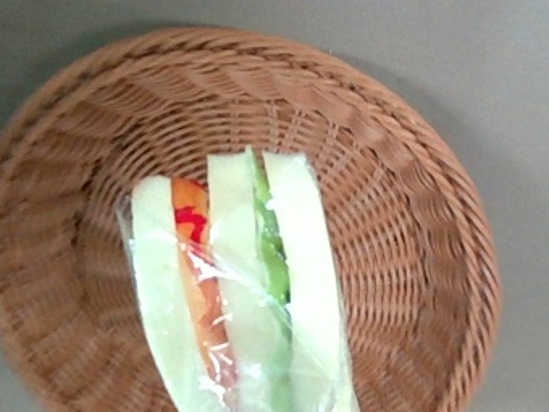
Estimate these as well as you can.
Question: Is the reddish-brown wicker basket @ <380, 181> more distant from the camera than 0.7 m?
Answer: No.

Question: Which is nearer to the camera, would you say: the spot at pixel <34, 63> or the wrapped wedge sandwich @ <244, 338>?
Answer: The wrapped wedge sandwich @ <244, 338>.

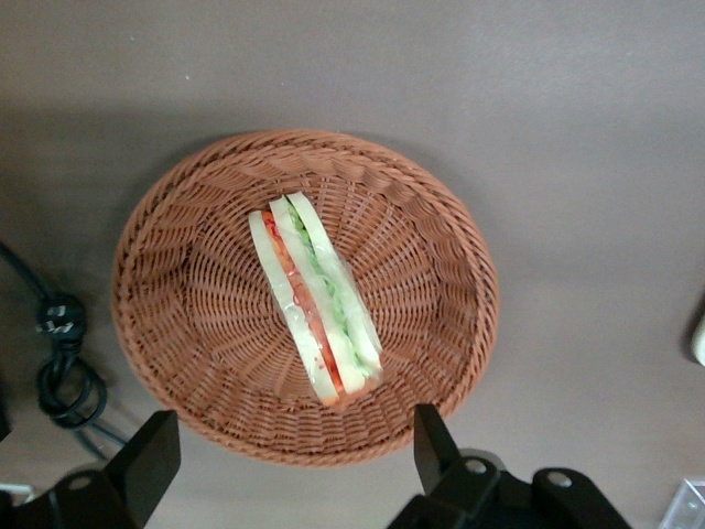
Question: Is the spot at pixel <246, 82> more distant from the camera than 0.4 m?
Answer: No.

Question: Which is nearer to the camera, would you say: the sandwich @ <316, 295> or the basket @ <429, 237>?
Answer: The sandwich.

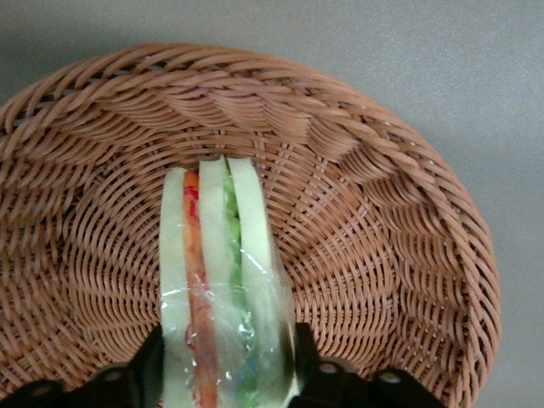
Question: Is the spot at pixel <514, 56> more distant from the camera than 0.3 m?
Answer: No.

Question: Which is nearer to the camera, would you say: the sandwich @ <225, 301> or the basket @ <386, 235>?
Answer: The sandwich.

